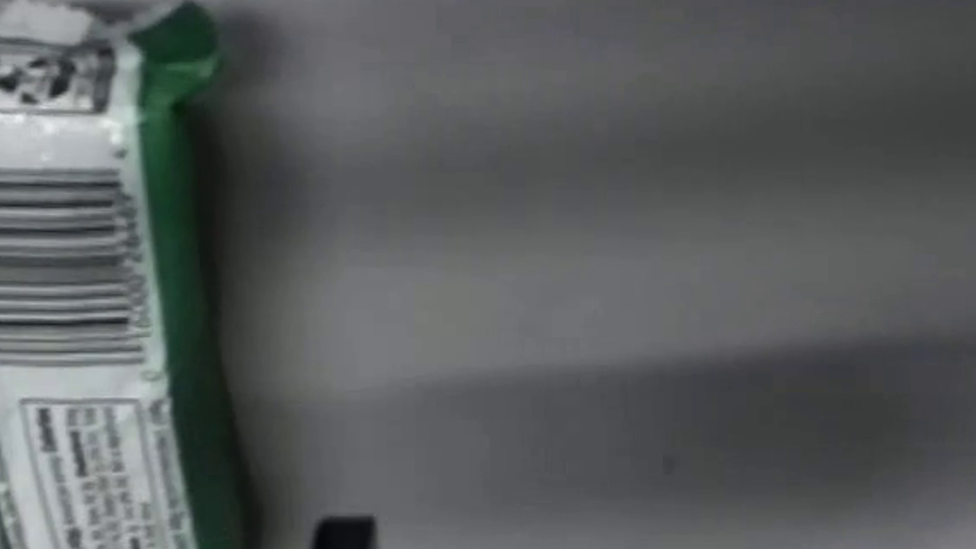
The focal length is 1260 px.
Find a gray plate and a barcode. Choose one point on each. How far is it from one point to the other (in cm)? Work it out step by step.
Gray plate: pixel (803, 143), depth ≈ 21.2 cm
Barcode: pixel (45, 224), depth ≈ 18.6 cm
Difference in the image plane ≈ 12.0 cm
Depth difference = 21.2 − 18.6 = 2.6 cm
Distance = √(difference in the image plane² + depth difference²) = √(12.0² + 2.6²) = 12.3 cm
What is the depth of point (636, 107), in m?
0.206
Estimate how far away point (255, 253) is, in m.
0.217
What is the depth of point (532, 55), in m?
0.201
